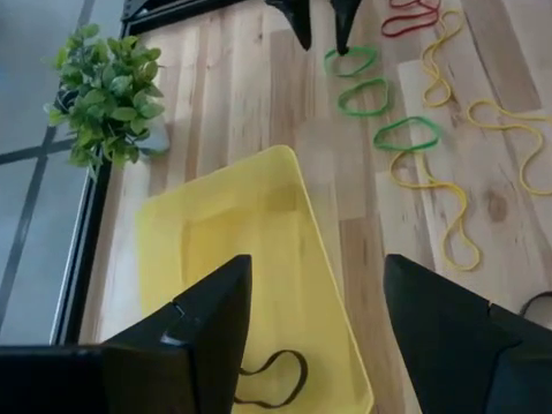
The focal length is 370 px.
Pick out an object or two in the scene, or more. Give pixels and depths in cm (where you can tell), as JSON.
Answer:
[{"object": "black band", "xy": [272, 379]}, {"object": "yellow bin", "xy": [221, 246], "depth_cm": 43.3}]

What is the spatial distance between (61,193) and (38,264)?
0.369 m

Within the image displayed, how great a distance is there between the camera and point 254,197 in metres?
0.441

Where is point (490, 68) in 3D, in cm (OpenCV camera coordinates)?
(23.9, -15.4, 40.4)

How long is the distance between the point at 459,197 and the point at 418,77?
0.158 meters

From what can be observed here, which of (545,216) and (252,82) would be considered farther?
(252,82)

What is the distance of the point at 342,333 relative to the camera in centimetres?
35.1

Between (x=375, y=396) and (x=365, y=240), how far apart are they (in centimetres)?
14.4

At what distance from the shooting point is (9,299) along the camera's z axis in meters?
1.767

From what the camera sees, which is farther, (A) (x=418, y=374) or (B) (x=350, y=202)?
(B) (x=350, y=202)

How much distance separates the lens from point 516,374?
2.09 inches

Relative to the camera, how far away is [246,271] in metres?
0.095

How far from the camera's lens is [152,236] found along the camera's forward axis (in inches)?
16.64

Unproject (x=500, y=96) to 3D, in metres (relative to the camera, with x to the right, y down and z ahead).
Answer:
(0.241, -0.119, 0.387)

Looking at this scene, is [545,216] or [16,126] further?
[16,126]

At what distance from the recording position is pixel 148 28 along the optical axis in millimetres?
649

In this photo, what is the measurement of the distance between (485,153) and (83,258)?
19.05 inches

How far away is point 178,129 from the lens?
534 millimetres
